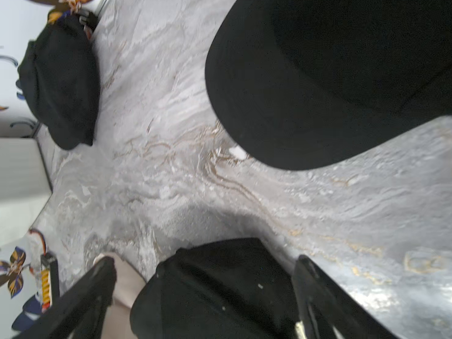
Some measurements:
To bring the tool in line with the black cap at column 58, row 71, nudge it left.
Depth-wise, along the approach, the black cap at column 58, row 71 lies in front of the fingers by 0.28 meters.
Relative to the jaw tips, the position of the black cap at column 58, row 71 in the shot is higher.
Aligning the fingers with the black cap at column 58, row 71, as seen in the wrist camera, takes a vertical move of 0.05 meters up.
